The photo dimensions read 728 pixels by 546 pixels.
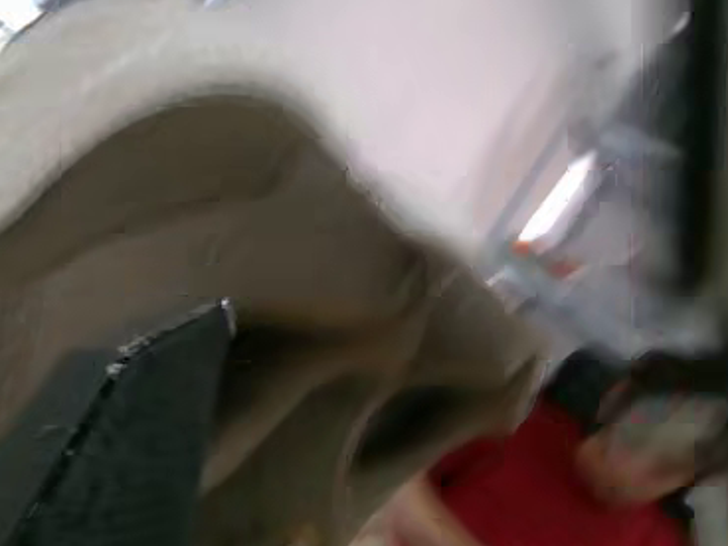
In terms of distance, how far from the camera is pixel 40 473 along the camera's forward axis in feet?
0.21

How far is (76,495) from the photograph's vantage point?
66 millimetres

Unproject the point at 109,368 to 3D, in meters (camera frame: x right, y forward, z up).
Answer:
(-0.024, 0.076, -0.009)

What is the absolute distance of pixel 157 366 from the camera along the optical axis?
0.270 feet

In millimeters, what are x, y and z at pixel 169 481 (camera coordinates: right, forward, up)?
(-20, 84, -22)

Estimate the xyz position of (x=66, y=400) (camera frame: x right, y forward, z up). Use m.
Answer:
(-0.026, 0.073, -0.011)

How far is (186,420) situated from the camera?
0.09m

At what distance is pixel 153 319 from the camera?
93 mm

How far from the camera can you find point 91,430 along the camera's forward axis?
6.9 cm

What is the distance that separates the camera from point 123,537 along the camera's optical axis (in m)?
0.07

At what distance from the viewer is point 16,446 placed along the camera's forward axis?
6.9cm

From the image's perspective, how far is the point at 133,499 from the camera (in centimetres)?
7.5
